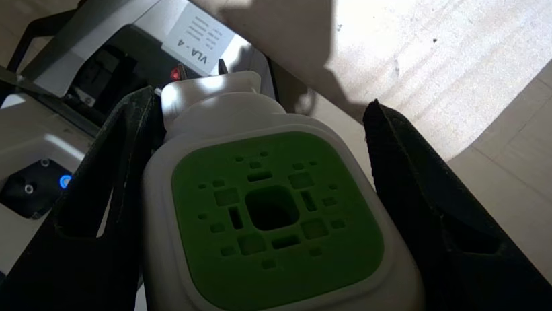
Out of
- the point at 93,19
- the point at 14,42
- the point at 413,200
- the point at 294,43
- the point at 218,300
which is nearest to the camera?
the point at 218,300

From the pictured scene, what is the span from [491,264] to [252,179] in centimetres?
4.8

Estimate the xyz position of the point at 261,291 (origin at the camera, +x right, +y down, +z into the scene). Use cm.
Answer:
(-0.3, 2.4, 7.7)

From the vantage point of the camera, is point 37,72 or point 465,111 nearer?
point 465,111

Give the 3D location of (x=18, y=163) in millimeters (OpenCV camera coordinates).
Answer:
(-221, 8, 349)

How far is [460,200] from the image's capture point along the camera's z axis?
100 mm

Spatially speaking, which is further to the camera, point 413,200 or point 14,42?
point 14,42

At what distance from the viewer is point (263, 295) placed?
0.252 ft

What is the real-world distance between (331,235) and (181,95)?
68 mm

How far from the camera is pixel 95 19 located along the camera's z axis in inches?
29.82

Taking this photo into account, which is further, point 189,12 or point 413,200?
point 189,12

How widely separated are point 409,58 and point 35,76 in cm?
75.9

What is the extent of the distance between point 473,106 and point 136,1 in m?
0.643

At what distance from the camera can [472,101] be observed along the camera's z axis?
0.281 m

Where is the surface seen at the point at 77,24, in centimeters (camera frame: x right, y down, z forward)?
(-37.3, -24.6, 76.3)

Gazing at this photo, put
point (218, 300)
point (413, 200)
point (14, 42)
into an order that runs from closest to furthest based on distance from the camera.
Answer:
point (218, 300) < point (413, 200) < point (14, 42)

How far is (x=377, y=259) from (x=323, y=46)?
0.209m

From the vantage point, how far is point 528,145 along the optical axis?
3.467ft

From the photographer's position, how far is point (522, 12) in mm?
265

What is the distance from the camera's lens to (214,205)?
0.087 m

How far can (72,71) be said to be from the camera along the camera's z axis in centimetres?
78.0

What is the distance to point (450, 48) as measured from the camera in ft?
0.892

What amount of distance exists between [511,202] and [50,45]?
1088mm
